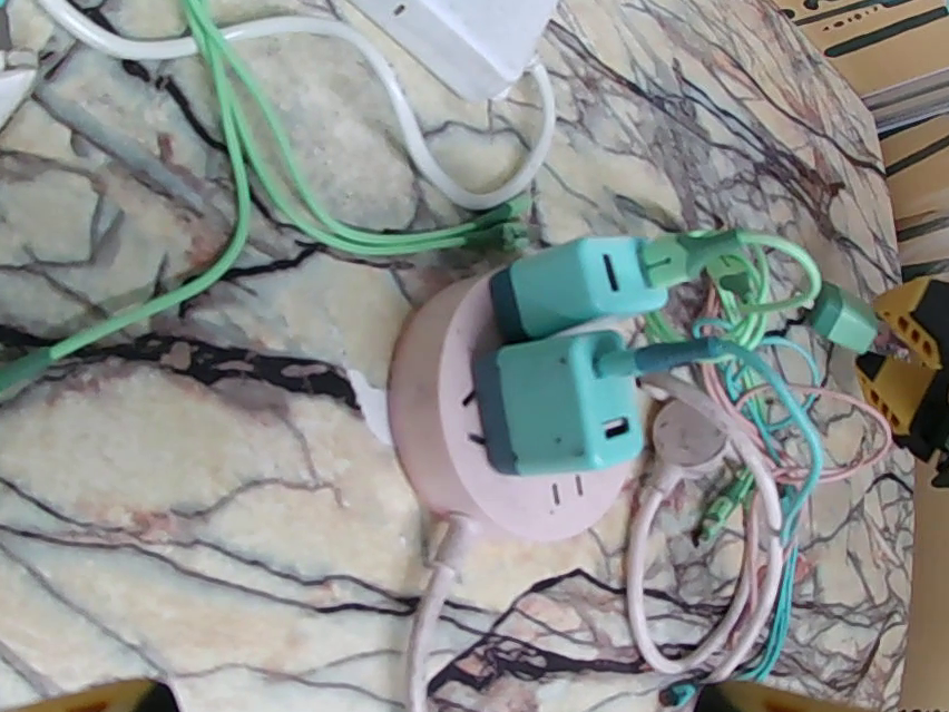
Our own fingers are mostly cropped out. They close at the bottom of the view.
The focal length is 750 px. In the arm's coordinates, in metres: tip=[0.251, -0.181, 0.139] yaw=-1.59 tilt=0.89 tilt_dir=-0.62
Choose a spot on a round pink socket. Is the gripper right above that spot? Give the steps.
Round pink socket: at (437, 459)
Where the gripper would land: (139, 599)
Offset right in the picture: about 0.090 m
Offset up in the picture: about 0.045 m
Picture right, in the arm's axes = (cos(yaw), sin(yaw)) = (cos(-1.59), sin(-1.59)) = (-0.019, -1.000)
Picture up, in the arm's axes = (-sin(yaw), cos(yaw)) = (1.000, -0.019)
Move = offset right * picture right + offset up * picture up = 0.090 * (-0.019, -1.000) + 0.045 * (1.000, -0.019) = (0.043, -0.091) m
Goal = tip + move = (0.251, -0.181) + (0.043, -0.091) = (0.294, -0.272) m
Distance to move = sqrt(0.043^2 + (-0.091)^2) = 0.101 m
Lined up (within 0.02 m)? 0.101 >= 0.02, so no
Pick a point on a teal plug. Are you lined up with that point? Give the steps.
Teal plug: at (555, 398)
Where the gripper would land: (139, 599)
Offset right in the picture: about 0.101 m
Offset up in the picture: about 0.060 m
Picture right, in the arm's axes = (cos(yaw), sin(yaw)) = (cos(-1.59), sin(-1.59)) = (-0.019, -1.000)
Picture up, in the arm's axes = (-sin(yaw), cos(yaw)) = (1.000, -0.019)
Move = offset right * picture right + offset up * picture up = 0.101 * (-0.019, -1.000) + 0.060 * (1.000, -0.019) = (0.058, -0.102) m
Goal = tip + move = (0.251, -0.181) + (0.058, -0.102) = (0.309, -0.283) m
Distance to move = sqrt(0.058^2 + (-0.102)^2) = 0.117 m
Lined up (within 0.02 m)? 0.117 >= 0.02, so no
